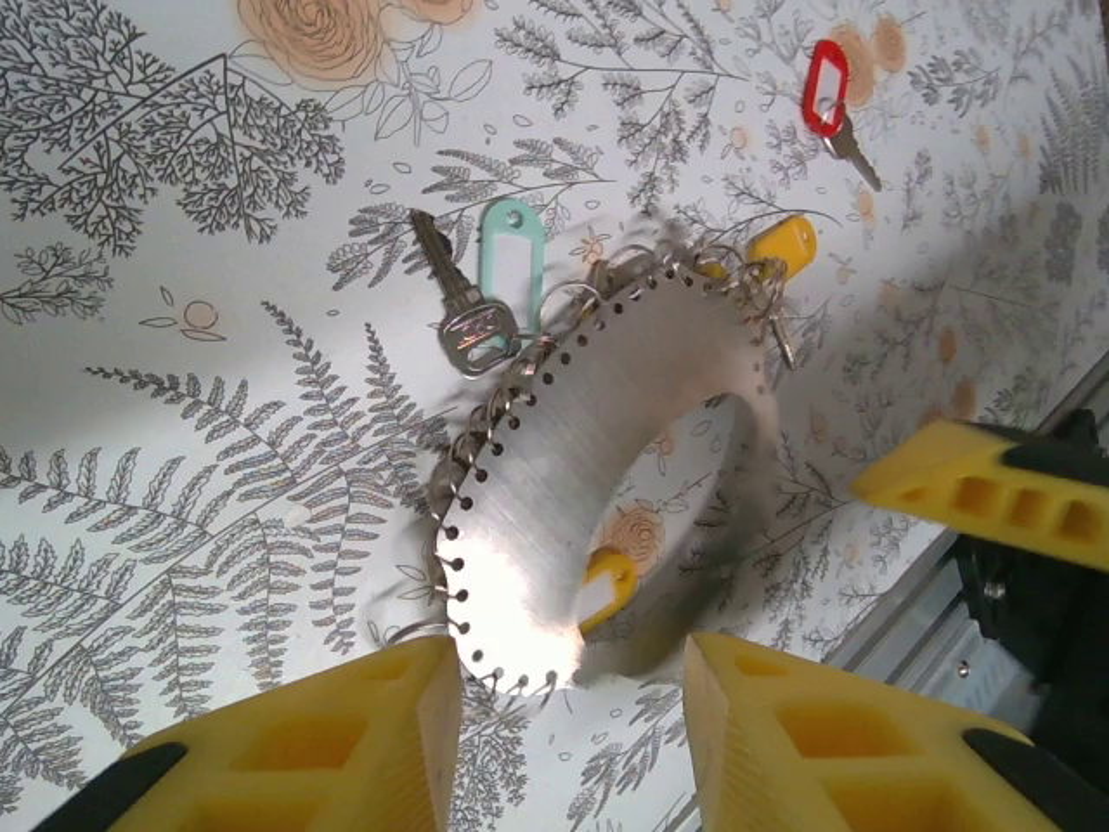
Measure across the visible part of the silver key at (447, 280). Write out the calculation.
Physical span: about 5.3 cm
Endpoints: (409, 215), (497, 365)
Span in pixels = sqrt((497 - 409)^2 + (365 - 215)^2) = 174 px
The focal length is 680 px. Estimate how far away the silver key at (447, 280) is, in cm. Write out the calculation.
Depth = focal length * physical span / span in pixels = 680 * 5.3 / 174 = 20.7 cm
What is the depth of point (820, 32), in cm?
31.4
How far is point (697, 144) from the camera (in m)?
0.270
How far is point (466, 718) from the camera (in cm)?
21.5
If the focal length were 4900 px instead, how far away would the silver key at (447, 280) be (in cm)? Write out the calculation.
Depth = focal length * physical span / span in pixels = 4900 * 5.3 / 174 = 149.3 cm
